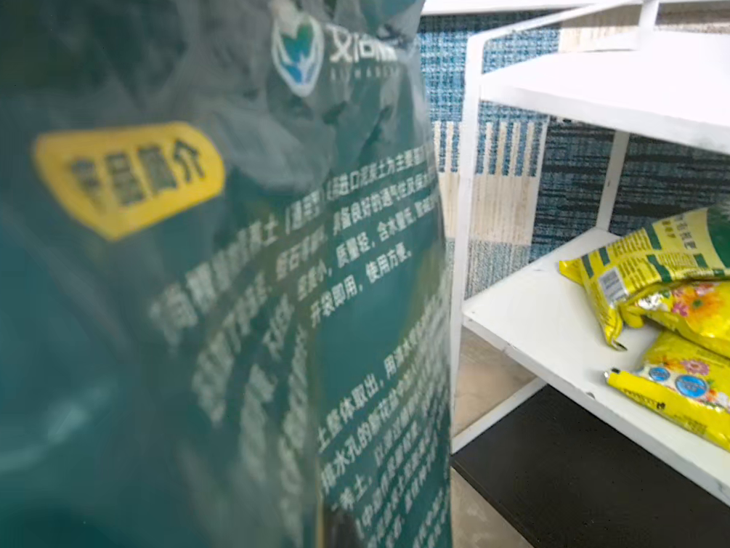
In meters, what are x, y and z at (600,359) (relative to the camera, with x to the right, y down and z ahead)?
(0.165, 0.056, 0.369)

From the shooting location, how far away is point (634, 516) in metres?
0.458

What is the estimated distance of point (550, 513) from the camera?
18.07 inches

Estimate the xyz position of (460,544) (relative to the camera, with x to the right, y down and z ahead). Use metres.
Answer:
(0.081, 0.220, 0.445)

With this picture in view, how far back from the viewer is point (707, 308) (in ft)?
1.078

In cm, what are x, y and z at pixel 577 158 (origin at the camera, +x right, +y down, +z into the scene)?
(24.0, -12.5, 58.6)

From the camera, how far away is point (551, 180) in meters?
0.607

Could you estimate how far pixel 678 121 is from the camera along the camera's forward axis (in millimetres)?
244

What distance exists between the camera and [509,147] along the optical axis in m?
0.599

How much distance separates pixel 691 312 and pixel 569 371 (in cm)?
8.1

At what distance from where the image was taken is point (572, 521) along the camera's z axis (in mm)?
452

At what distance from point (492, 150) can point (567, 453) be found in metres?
0.323

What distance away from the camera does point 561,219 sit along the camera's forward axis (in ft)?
2.058

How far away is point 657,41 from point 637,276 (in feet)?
0.553

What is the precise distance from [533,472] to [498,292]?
17.6cm

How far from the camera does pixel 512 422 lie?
542 millimetres
